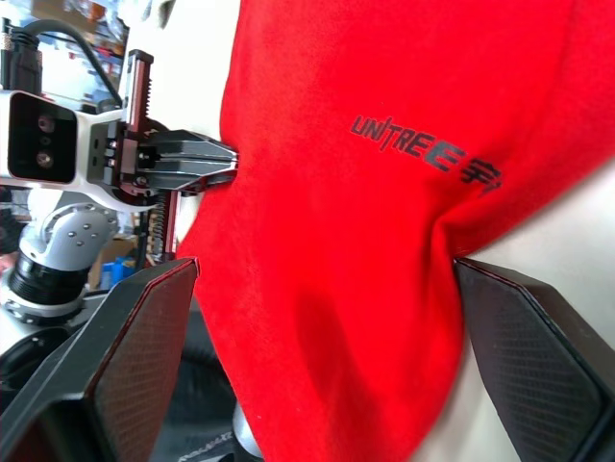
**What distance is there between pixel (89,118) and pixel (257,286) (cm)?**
Approximately 14.5 cm.

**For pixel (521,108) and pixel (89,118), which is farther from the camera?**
Pixel (89,118).

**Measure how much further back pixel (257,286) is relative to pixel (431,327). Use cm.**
Approximately 6.0 cm.

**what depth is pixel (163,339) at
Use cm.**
Approximately 7.7 cm.

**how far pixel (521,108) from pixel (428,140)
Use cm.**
Approximately 2.1 cm.

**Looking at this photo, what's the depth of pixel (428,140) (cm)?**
Approximately 9.3 cm.

